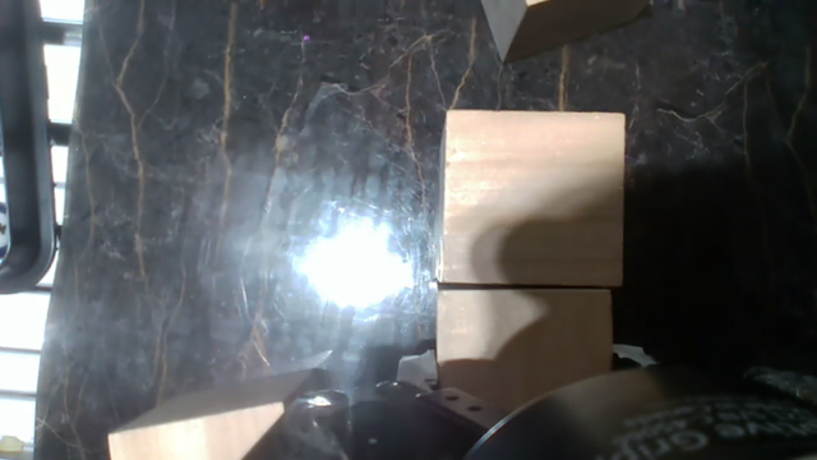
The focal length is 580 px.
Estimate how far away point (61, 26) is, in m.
0.259
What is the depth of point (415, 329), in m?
0.249
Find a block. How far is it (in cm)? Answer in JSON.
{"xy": [531, 187], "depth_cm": 19.5}
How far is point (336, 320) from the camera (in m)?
0.249
